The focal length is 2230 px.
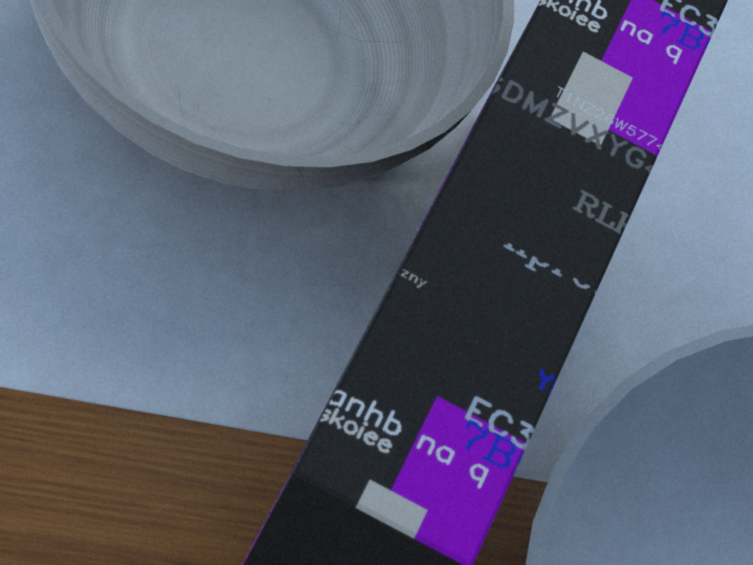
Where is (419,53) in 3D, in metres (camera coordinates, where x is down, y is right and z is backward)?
(-0.061, 0.011, -0.592)

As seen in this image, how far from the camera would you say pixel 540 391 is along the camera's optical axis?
0.452 metres

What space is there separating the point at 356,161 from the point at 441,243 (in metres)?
0.073

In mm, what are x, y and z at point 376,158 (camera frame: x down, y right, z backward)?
(-30, 0, -533)

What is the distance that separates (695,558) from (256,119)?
0.159 meters

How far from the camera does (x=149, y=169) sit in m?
0.568

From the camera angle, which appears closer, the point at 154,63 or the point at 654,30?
the point at 654,30

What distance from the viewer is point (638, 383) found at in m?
0.523

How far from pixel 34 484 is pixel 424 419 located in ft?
0.380

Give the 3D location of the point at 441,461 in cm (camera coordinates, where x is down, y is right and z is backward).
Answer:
(3.5, 1.3, -43.7)

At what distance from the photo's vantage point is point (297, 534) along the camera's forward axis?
1.456ft

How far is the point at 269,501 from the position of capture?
52.7 centimetres

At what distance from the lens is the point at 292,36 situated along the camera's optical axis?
59.7cm

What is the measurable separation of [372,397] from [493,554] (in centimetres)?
10.9

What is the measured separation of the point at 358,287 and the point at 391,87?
0.059m

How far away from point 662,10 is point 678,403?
9.5 cm

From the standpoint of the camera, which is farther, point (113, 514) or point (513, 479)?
point (513, 479)

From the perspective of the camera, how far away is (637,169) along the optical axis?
0.488 metres

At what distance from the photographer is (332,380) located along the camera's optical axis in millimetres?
550

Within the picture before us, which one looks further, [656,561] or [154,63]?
[154,63]

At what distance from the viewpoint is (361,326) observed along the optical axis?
1.840ft
